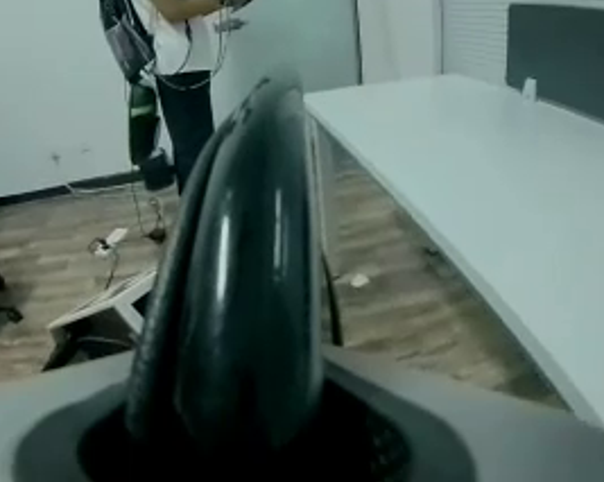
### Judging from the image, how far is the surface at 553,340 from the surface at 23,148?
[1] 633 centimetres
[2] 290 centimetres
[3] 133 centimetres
[2]

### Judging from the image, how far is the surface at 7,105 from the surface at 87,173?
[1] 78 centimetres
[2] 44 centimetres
[1]

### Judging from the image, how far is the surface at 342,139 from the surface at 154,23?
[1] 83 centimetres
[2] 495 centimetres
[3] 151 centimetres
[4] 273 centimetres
[1]

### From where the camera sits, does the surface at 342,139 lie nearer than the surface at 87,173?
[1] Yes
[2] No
[1]

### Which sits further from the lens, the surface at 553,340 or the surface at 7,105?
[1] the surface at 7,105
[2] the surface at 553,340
[1]

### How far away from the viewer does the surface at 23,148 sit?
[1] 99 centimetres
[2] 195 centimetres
[2]

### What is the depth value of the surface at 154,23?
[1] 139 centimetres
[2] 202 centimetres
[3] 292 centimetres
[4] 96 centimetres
[4]

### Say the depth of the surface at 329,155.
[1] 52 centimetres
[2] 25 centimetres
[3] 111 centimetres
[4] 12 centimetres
[3]

